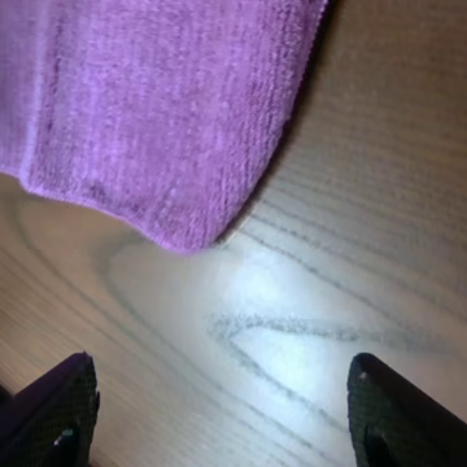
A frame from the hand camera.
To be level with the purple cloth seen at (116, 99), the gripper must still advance 18.0 centimetres.
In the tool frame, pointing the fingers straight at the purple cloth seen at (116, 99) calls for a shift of 6.0 centimetres to the left and 4.0 centimetres up.
